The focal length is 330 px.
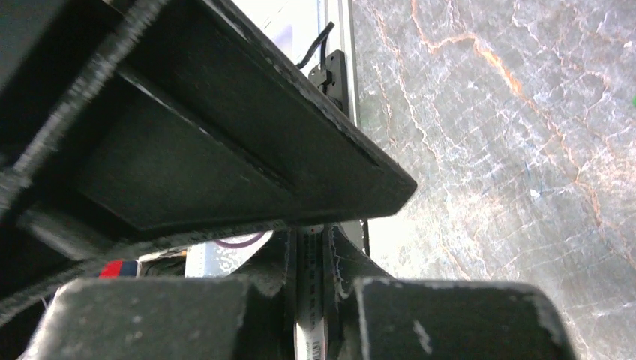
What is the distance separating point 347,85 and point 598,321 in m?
0.330

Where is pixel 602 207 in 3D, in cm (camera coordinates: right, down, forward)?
(17.8, 1.6, 19.9)

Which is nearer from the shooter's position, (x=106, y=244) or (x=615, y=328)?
(x=106, y=244)

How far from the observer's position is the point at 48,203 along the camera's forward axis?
0.234ft

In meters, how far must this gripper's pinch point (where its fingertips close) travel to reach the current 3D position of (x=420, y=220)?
0.180

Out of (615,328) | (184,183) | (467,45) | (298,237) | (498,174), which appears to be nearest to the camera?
(184,183)

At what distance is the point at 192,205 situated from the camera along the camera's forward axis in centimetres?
8.6

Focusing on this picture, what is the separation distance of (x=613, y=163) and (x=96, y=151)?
266 millimetres

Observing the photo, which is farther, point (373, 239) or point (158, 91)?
point (373, 239)

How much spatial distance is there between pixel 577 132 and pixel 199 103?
0.246 meters

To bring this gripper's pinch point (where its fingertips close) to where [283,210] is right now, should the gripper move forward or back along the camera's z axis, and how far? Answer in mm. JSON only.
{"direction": "back", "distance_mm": 59}

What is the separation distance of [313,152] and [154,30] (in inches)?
1.79

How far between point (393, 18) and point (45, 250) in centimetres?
39.1

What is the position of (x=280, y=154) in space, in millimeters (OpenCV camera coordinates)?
(-9, -7, 86)

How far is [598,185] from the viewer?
203 mm

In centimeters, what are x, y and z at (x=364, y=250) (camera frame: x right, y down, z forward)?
(5.1, 7.4, 34.6)

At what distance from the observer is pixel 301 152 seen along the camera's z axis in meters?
0.087

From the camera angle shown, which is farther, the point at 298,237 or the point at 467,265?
the point at 467,265

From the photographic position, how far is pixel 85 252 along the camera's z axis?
0.245 ft

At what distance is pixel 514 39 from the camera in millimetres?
259

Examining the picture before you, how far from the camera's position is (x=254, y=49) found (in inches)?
2.93

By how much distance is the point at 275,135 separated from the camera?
85 millimetres

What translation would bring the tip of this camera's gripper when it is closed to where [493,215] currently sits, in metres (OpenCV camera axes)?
(0.139, 0.010, 0.099)

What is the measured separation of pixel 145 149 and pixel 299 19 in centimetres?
53.2

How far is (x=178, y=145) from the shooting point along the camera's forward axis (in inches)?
3.12

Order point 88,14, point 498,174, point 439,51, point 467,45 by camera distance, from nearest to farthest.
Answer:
point 88,14 → point 498,174 → point 467,45 → point 439,51

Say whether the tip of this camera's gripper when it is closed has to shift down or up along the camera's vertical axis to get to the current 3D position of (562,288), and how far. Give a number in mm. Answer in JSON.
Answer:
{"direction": "down", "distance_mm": 53}
